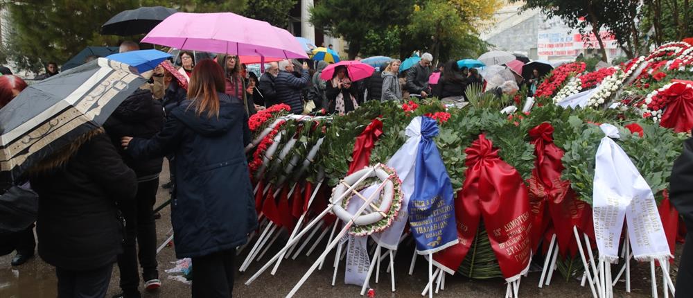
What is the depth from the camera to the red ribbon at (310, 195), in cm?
426.2
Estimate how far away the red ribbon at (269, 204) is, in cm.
438.7
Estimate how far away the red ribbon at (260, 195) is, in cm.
445.7
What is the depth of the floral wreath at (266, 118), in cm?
441.0
